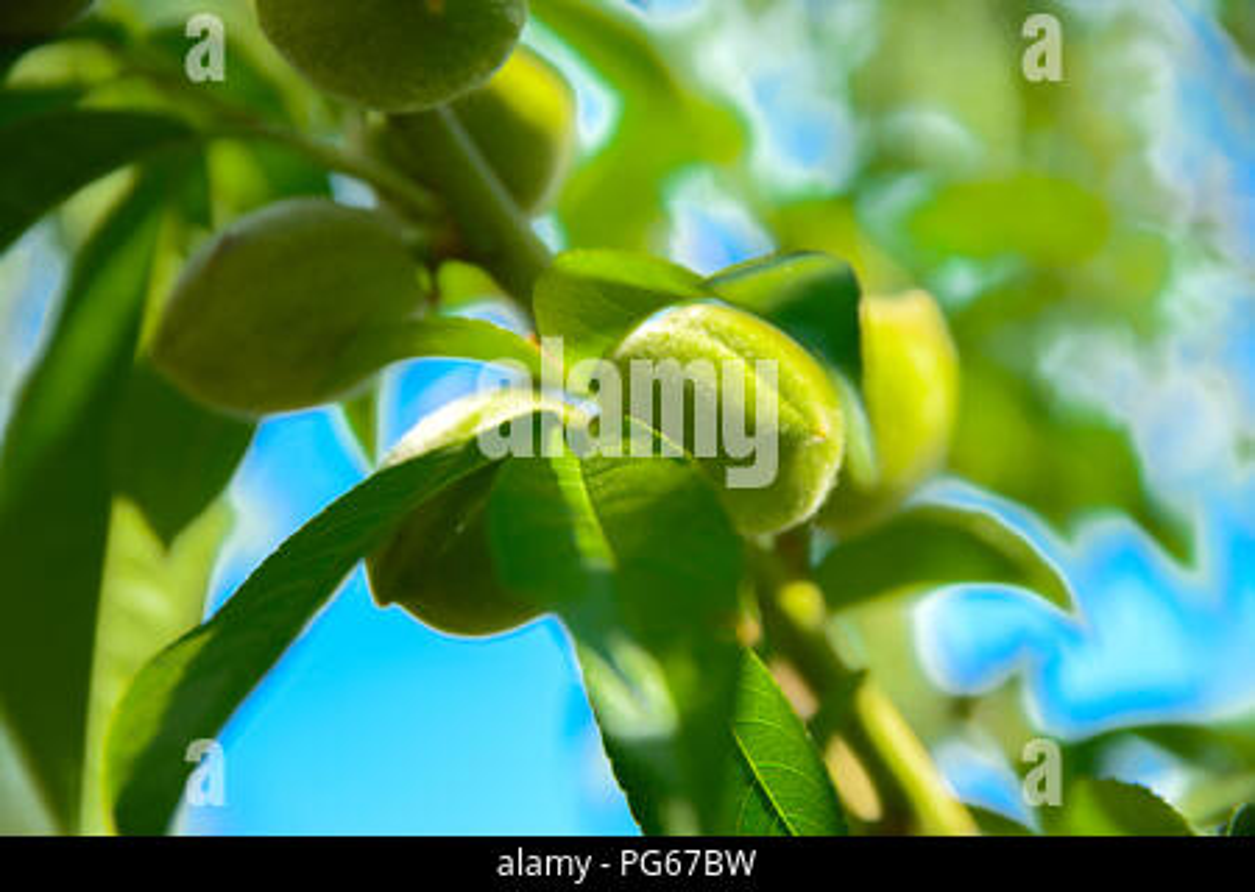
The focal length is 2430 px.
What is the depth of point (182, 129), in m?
0.428
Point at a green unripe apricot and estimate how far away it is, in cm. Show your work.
Location: (285, 305)
Opposite edges: (165, 372), (402, 241)
Span in the image = sqrt((402 - 165)**2 + (372 - 241)**2) = 271 px
Actual span ~ 4.6 cm
Distance = focal length * actual span / span in the image = 2430 * 4.6 / 271 = 41.2 cm
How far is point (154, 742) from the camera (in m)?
0.324
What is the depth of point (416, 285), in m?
0.416
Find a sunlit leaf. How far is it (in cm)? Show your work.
Location: (637, 614)
Opposite edges: (570, 455), (712, 823)
Span in the image = sqrt((712 - 570)**2 + (823 - 455)**2) = 394 px
Actual span ~ 4.9 cm
Distance = focal length * actual span / span in the image = 2430 * 4.9 / 394 = 30.2 cm
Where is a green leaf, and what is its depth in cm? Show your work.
Location: (280, 609)
Opposite edges: (107, 787), (497, 391)
Span in the image = sqrt((497 - 107)**2 + (787 - 391)**2) = 556 px
Actual span ~ 7.5 cm
Distance = focal length * actual span / span in the image = 2430 * 7.5 / 556 = 32.8 cm
